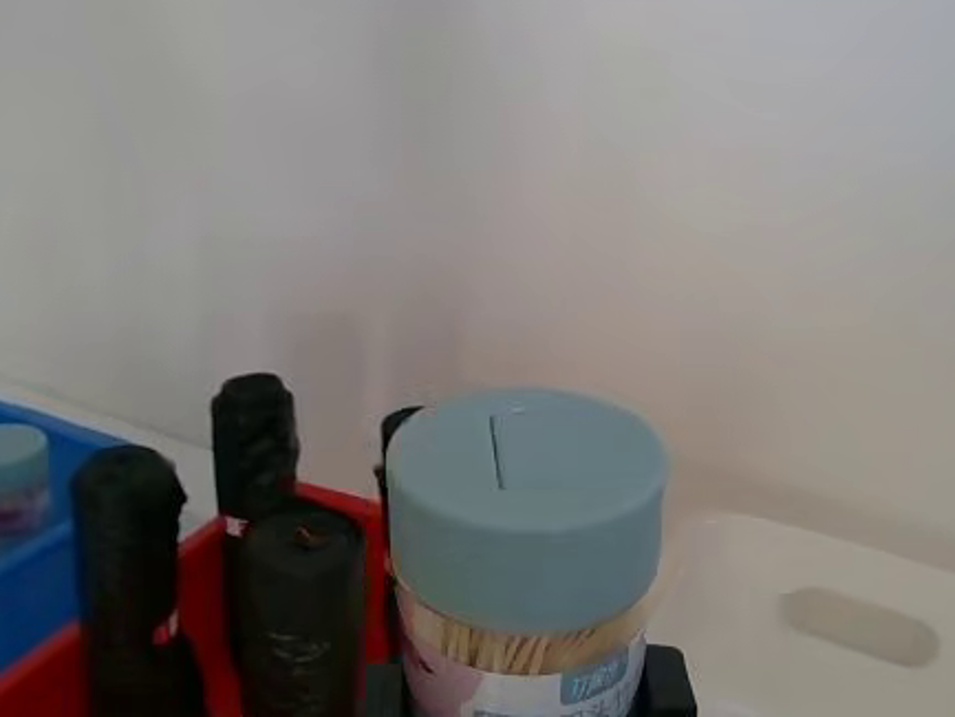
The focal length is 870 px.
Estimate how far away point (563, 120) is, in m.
0.472
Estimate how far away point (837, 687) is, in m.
0.456
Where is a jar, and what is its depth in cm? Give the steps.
Pixel: (530, 488)
Edge pixels: (404, 623), (642, 623)
Size in pixels = 642 - 404 = 238 px
True size ≈ 3.8 cm
Distance = focal length · true size / size in pixels = 870 · 3.8 / 238 = 13.9 cm
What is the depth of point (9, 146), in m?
0.638
